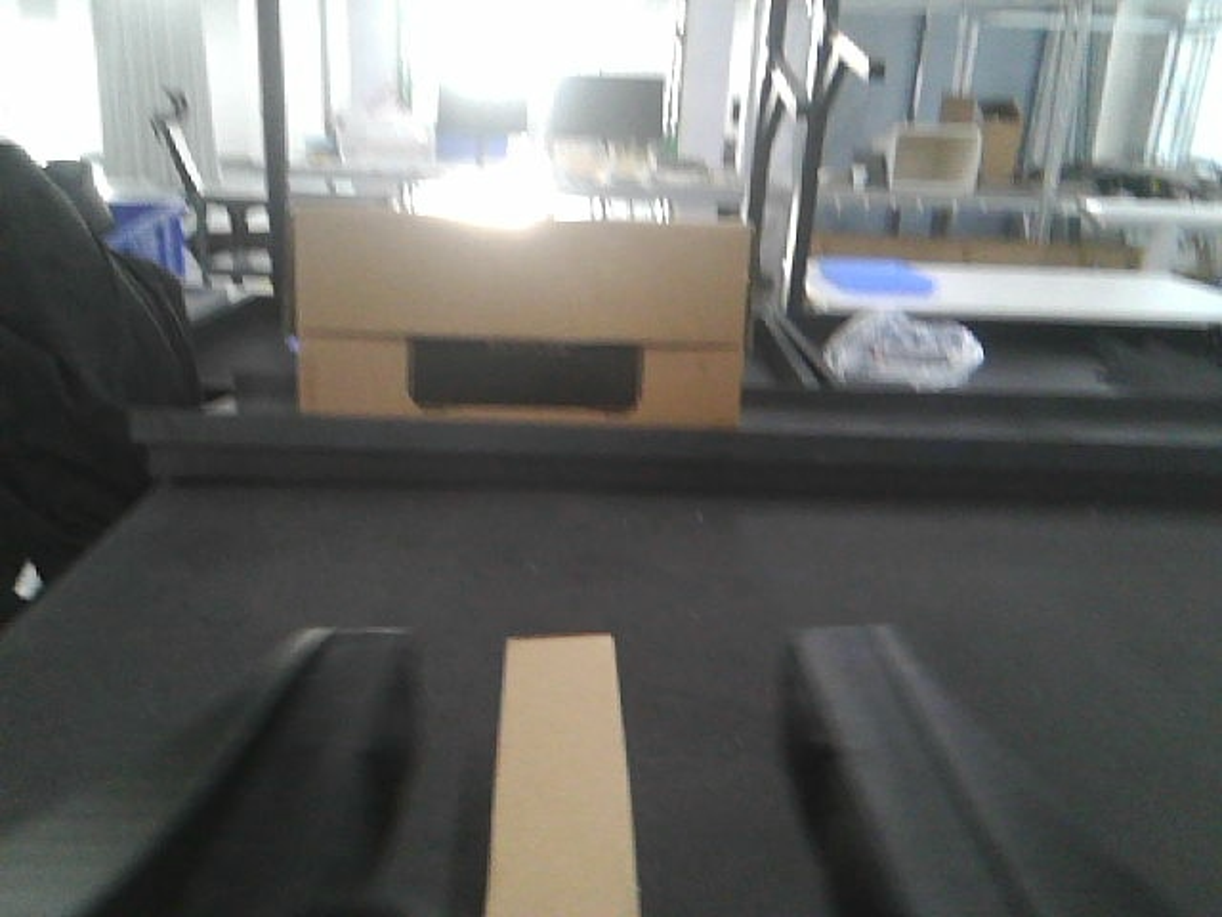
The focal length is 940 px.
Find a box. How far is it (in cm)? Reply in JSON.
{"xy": [520, 316], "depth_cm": 96.0}
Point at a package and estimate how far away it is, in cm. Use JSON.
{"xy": [560, 782], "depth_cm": 39.1}
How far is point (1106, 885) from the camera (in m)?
0.067
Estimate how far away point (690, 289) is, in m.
0.962
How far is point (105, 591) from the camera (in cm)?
78.7
